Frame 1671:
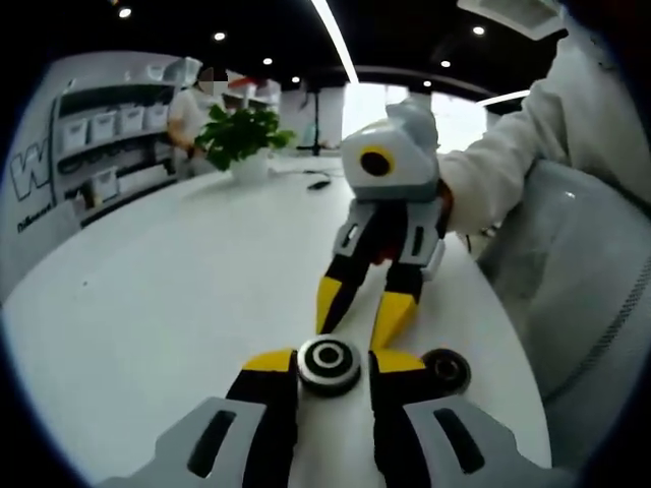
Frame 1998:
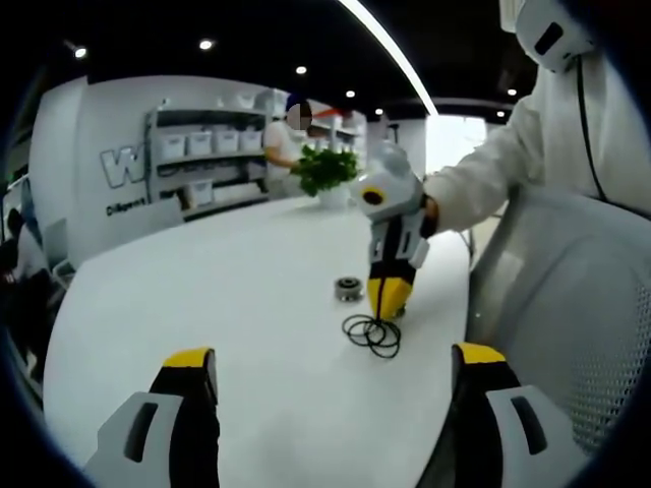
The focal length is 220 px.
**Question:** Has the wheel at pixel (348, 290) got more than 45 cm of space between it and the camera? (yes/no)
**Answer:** no

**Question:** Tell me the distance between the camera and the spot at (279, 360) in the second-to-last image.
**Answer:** 9.2 cm

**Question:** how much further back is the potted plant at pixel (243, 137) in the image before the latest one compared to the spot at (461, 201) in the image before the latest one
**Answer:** 39.8 cm

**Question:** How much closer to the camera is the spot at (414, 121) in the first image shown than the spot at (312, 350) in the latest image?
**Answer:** 7.7 cm

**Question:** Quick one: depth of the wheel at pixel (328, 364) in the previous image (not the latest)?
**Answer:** 11.9 cm

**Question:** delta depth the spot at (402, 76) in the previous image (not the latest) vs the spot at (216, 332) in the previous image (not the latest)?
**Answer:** 347.3 cm

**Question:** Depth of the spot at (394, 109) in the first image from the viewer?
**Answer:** 14.2 cm

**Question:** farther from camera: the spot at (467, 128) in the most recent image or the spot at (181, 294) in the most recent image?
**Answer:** the spot at (467, 128) in the most recent image

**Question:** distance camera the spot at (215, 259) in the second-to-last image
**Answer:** 26.0 cm

